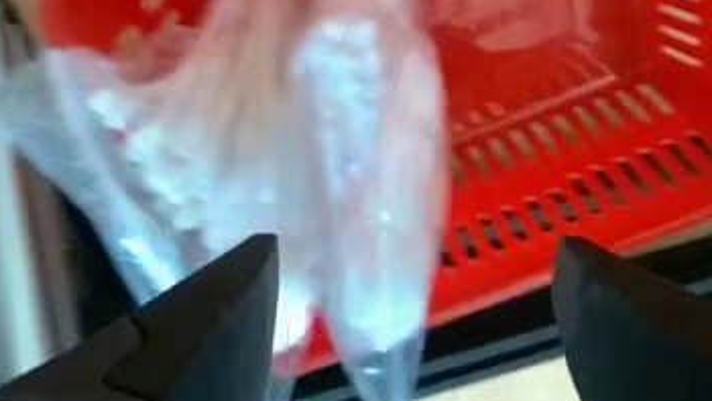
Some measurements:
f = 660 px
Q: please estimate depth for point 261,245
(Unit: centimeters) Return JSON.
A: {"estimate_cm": 10.0}
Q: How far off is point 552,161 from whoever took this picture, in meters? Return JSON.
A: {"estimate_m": 0.193}
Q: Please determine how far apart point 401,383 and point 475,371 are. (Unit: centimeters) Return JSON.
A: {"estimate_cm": 10.4}
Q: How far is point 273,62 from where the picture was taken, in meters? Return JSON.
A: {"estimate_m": 0.133}
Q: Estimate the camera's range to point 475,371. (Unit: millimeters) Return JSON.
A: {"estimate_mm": 252}
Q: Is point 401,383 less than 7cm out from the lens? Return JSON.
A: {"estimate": false}
